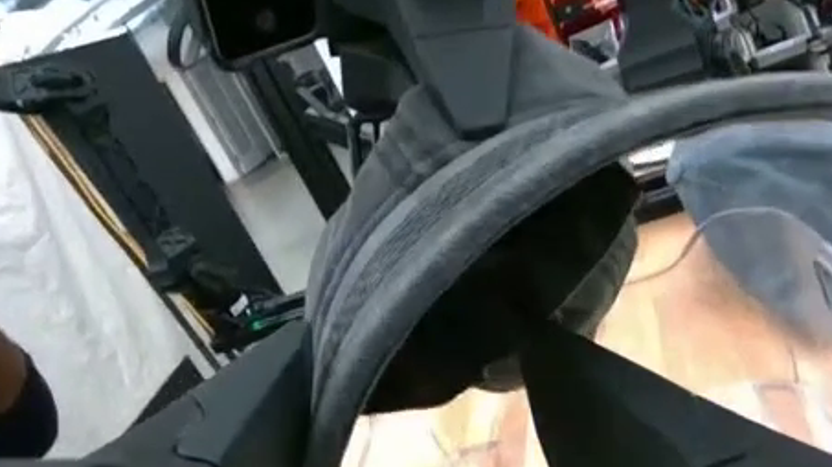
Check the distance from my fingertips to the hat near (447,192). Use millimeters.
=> Approx. 33 mm
